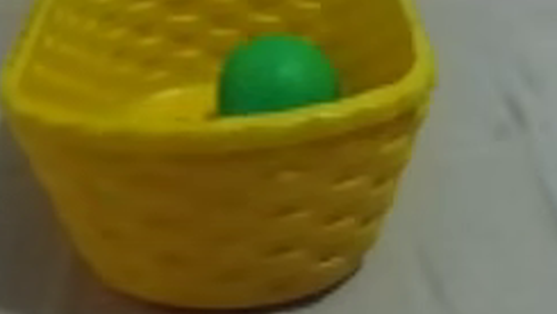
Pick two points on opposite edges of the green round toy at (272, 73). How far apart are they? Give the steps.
True span ~ 6.5 cm
Opposite edges: (218, 78), (334, 68)
Apparent span = sqrt((334 - 218)**2 + (78 - 68)**2) = 116 px
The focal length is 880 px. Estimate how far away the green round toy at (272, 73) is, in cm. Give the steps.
Distance from the camera = focal length * true span / apparent span = 880 * 6.5 / 116 = 49.3 cm
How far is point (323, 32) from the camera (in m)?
0.52
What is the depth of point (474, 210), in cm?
47.1
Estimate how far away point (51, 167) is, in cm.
36.3
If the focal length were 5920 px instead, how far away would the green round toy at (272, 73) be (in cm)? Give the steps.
Distance from the camera = focal length * true span / apparent span = 5920 * 6.5 / 116 = 331.7 cm
